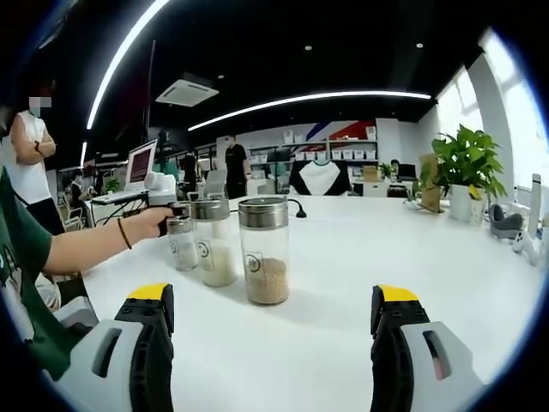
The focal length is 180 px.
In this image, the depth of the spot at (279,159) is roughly 418 cm.
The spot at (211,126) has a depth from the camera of 524 cm.
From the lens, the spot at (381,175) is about 272 cm away.
